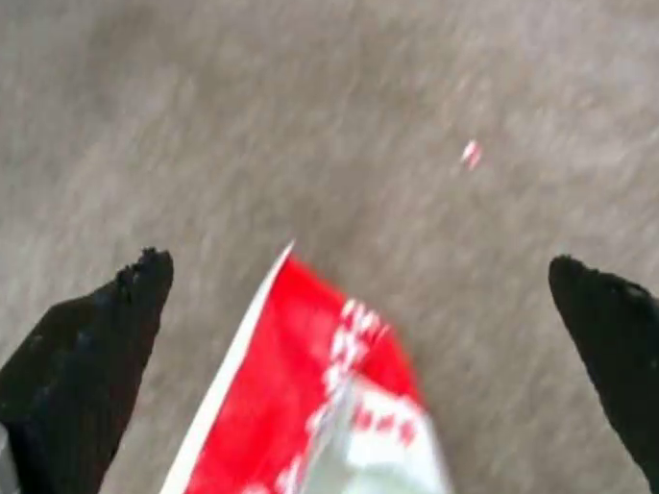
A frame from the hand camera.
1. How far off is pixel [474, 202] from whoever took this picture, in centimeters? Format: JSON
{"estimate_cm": 23.6}
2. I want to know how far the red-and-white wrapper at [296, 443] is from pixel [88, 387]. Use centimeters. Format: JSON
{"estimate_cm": 11.0}
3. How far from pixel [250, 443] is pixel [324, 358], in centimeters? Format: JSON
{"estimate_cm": 3.9}
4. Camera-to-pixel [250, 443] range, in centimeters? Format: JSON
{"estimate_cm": 18.2}
